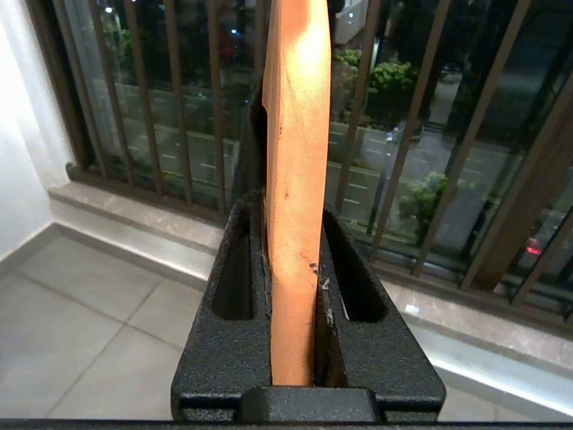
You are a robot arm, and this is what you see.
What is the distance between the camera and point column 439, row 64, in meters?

Approximately 0.84 m.

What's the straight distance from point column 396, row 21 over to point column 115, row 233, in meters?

Approximately 1.23 m.

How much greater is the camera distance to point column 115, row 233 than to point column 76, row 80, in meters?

Approximately 0.27 m.

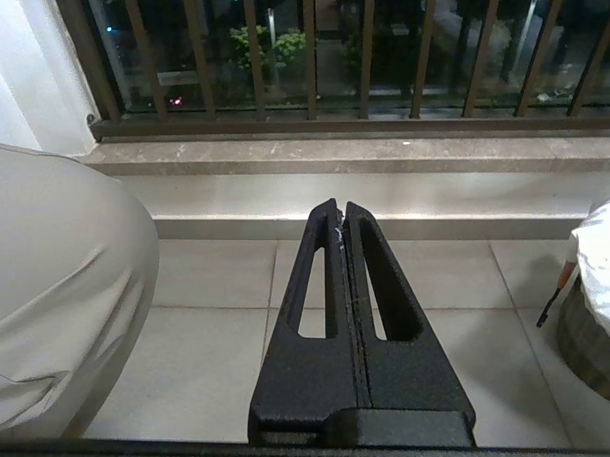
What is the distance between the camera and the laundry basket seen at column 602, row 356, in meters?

Approximately 0.74 m.

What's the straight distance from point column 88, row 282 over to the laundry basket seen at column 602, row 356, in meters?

Approximately 0.84 m.

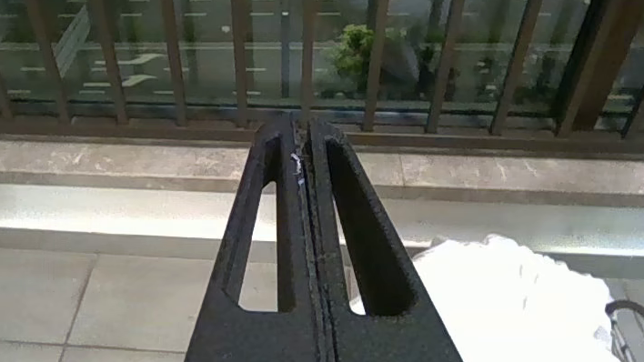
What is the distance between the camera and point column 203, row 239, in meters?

Approximately 1.33 m.

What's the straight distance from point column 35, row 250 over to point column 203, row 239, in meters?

Approximately 0.42 m.

